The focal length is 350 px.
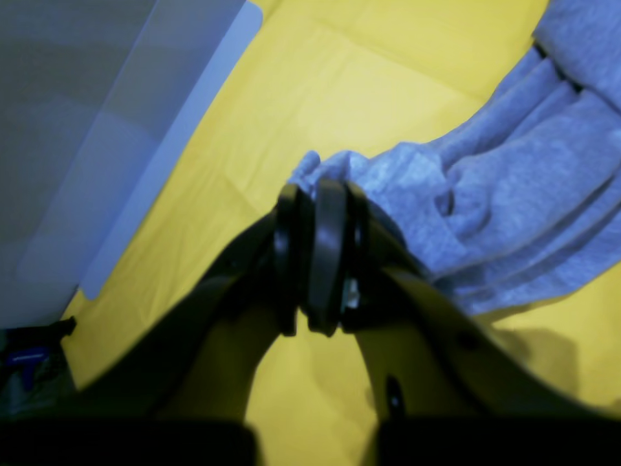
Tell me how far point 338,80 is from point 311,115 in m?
0.05

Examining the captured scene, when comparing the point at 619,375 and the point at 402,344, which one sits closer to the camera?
the point at 402,344

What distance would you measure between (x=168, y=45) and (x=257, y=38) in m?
0.12

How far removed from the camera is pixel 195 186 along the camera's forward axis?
48.6 centimetres

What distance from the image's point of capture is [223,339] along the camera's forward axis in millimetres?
72

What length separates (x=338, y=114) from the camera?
1.237 feet

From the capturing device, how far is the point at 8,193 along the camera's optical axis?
466 millimetres

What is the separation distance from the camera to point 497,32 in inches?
11.90

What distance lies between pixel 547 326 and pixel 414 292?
252 millimetres

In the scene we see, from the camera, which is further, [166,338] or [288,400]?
[288,400]

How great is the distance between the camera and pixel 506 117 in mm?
246

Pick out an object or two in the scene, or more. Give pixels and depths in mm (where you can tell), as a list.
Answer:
- counter (383,70): 355 mm
- t-shirt (539,174)

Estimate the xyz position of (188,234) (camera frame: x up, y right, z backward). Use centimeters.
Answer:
(-0.2, -16.6, -48.1)

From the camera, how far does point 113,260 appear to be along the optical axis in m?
0.57

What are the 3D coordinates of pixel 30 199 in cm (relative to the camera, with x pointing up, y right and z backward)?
(4.6, -38.7, -48.5)

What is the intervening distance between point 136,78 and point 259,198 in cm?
23.8

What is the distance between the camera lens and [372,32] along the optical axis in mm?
368

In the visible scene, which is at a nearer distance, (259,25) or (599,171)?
(599,171)
